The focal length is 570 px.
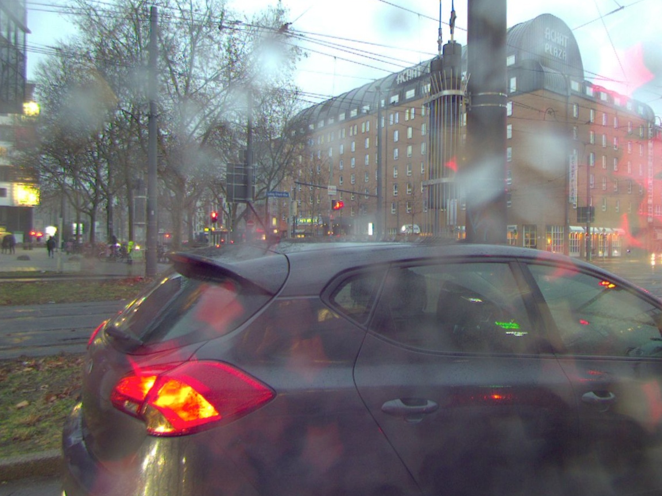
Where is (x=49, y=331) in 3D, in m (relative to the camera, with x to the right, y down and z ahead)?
(-4.59, 1.30, 9.40)

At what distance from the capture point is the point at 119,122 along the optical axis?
3605 cm

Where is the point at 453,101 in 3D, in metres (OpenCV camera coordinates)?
(1.33, -1.53, 6.05)

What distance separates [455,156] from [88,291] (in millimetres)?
12644

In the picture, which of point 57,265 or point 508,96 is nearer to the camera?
point 508,96

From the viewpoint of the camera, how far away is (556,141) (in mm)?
67966

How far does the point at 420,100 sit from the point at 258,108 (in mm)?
32763

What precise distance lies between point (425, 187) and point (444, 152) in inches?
19.0

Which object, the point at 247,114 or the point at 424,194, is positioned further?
the point at 247,114

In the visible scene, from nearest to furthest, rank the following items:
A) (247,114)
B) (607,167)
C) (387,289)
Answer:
(387,289) → (247,114) → (607,167)

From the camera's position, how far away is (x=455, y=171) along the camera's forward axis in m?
6.05

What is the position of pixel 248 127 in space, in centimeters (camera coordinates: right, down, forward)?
(-562, -794, 3856)

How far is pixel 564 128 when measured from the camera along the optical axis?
68.7m

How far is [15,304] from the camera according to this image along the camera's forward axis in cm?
1288

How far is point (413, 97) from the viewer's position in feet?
20.3

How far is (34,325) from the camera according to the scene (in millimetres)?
9998

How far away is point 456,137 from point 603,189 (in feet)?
257

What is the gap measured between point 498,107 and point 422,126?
851 millimetres

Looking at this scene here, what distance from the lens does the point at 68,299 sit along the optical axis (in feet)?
46.3

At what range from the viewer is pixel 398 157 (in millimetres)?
6297

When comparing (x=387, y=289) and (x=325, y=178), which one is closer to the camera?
(x=387, y=289)

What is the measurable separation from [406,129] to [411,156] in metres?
0.29

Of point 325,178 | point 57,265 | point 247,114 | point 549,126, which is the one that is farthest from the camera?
point 549,126
